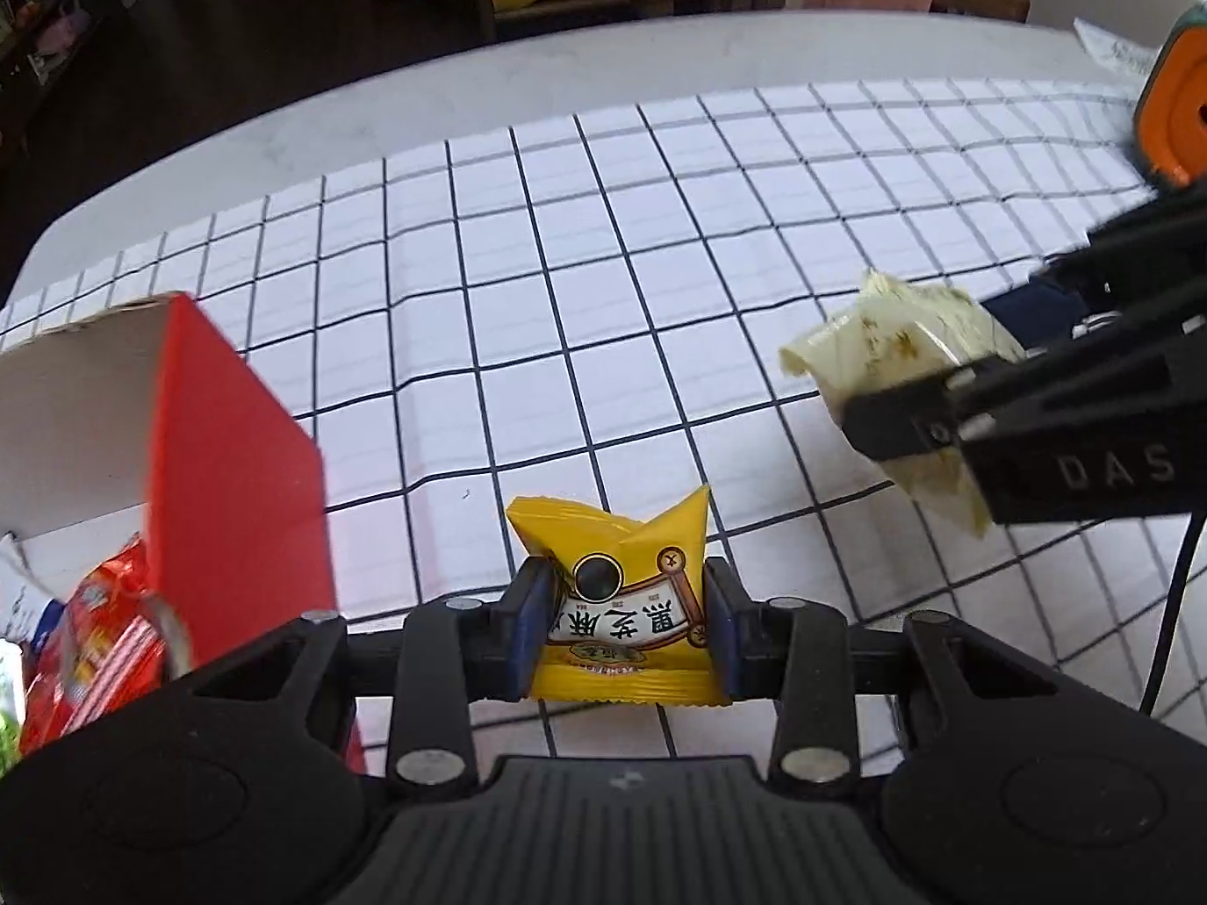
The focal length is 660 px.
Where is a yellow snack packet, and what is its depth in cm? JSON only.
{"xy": [628, 637], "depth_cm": 14.2}
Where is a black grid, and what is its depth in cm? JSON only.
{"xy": [565, 305], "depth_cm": 28.8}
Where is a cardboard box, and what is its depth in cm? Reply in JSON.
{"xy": [121, 423], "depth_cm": 19.5}
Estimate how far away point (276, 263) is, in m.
0.310
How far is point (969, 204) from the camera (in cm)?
32.3
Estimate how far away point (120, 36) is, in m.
2.240
